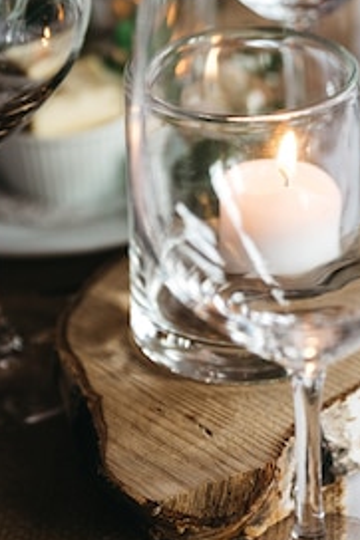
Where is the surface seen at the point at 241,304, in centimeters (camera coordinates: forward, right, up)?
(64, 2, -1)

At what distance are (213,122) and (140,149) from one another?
60mm

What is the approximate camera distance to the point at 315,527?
2.31 feet

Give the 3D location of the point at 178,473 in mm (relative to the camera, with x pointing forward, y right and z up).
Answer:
(714, -1, -91)

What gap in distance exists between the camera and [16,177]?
3.21 feet

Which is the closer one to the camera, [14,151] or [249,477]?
[249,477]

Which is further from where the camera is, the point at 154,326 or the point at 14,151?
the point at 14,151

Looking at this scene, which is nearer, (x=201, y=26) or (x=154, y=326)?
(x=154, y=326)

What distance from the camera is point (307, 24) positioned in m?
0.88

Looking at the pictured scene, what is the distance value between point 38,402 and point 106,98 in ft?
0.76

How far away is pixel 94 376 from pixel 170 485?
0.09 m

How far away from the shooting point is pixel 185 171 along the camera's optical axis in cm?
67

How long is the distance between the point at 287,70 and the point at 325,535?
0.22m

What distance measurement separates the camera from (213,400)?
2.49ft

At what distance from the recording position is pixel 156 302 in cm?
75

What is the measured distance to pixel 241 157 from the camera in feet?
2.22

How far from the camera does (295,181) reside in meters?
0.68

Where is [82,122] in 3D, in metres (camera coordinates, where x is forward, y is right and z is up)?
(0.97, -0.06, 0.09)

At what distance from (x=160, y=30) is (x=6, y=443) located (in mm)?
235

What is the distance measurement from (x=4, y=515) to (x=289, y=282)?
20 cm

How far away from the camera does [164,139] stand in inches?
25.6
